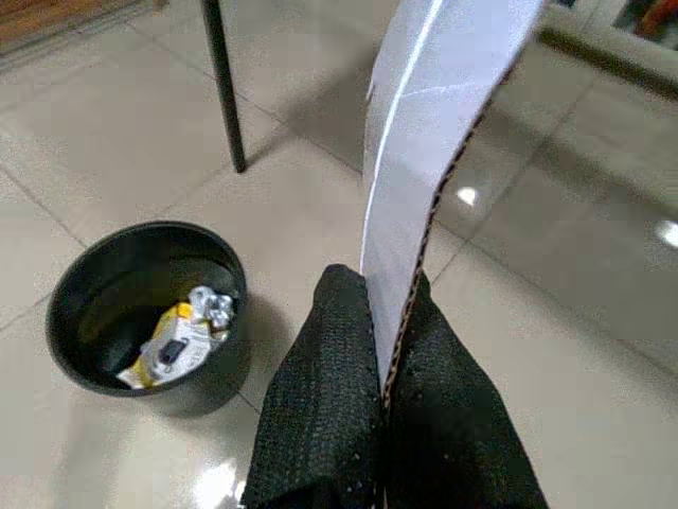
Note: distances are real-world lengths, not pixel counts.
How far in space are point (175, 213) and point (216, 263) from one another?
1.028ft

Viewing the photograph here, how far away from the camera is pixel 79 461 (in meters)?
0.66

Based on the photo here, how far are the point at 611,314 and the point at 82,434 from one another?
0.99 meters

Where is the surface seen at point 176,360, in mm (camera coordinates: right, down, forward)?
(-239, 166, 644)

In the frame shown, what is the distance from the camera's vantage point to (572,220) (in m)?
0.98

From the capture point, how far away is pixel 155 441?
0.68 metres

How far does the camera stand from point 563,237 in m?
0.95

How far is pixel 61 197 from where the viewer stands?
925mm

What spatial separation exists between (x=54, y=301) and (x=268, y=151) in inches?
24.45

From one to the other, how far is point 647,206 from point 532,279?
39.7 cm

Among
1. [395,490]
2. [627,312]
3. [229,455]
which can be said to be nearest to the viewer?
[395,490]

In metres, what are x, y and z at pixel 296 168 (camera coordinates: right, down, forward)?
(-0.092, -0.191, 1.007)

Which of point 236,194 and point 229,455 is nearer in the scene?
point 229,455

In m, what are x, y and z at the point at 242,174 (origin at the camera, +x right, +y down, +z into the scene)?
(-0.214, -0.172, 0.985)

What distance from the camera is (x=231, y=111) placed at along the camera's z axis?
807 millimetres

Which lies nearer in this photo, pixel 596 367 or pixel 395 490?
pixel 395 490

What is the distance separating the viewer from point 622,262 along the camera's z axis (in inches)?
36.36

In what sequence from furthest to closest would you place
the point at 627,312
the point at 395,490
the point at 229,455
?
the point at 627,312
the point at 229,455
the point at 395,490

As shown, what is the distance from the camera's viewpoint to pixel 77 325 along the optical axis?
55.2cm

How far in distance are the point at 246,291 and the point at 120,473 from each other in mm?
369

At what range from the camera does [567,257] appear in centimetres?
92.2

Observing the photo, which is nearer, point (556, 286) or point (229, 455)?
point (229, 455)

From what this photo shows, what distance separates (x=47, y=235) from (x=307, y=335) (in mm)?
995
